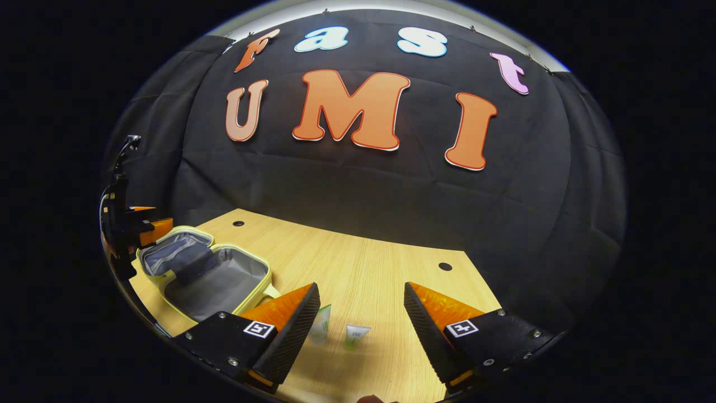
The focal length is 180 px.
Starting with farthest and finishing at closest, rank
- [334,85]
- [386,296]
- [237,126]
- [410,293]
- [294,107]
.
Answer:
[237,126]
[294,107]
[334,85]
[386,296]
[410,293]

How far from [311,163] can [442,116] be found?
17.72 inches

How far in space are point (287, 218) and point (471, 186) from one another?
2.299ft

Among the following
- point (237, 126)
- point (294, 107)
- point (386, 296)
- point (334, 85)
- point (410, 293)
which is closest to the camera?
point (410, 293)

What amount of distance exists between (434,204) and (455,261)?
26.2 centimetres

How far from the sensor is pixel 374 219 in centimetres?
62.7

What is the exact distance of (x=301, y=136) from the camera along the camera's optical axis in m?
0.525

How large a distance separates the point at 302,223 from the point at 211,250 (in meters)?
0.392

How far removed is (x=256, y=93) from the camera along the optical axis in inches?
18.11

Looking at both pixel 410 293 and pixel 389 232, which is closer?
pixel 410 293

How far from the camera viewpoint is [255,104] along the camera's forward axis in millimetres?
483

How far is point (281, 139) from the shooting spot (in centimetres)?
53.9

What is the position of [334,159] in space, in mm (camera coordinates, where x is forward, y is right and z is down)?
(548, -87, -174)

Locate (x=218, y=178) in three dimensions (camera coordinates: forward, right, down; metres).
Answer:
(0.660, -0.704, -0.159)

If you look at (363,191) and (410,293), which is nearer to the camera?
(410,293)

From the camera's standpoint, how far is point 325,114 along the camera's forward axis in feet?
1.582

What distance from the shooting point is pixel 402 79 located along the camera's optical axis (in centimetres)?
40.0

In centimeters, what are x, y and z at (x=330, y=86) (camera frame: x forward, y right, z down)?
(43.8, -10.1, -43.2)

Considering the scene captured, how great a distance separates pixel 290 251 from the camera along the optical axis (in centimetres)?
51.6

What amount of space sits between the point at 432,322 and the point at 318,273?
0.421 m

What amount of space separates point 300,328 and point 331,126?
0.558m

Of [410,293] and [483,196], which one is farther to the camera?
[483,196]

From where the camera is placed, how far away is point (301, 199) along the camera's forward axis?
0.635m
